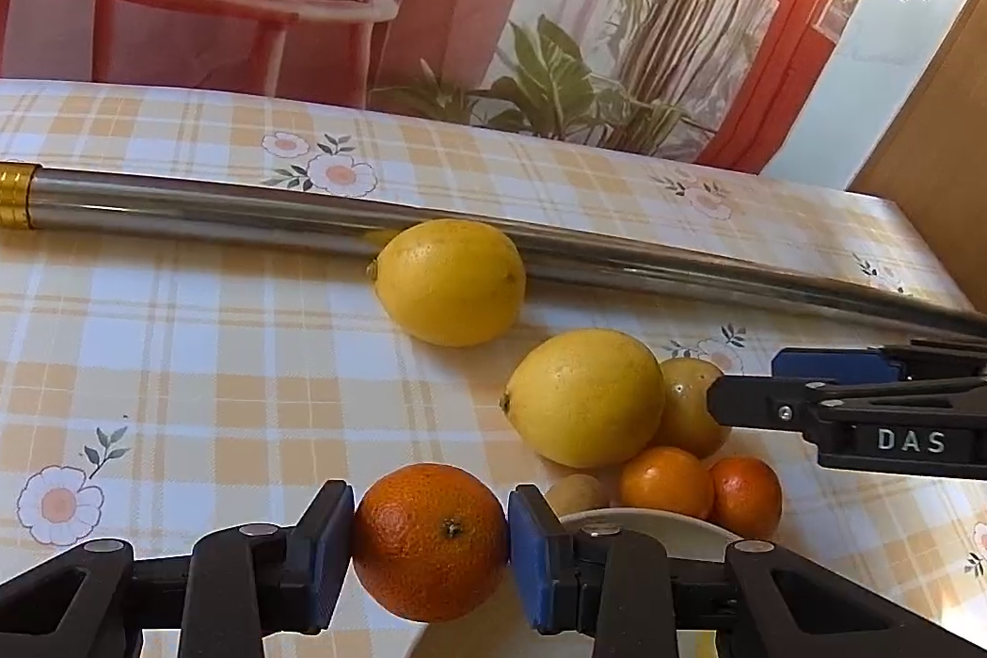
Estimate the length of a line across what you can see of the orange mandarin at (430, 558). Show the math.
True size ≈ 3.3 cm
Opposite edges: (430, 464), (430, 623)
Apparent size = 623 - 464 = 159 px
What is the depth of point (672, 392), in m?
0.279
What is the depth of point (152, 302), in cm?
28.4
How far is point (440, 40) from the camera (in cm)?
69.5
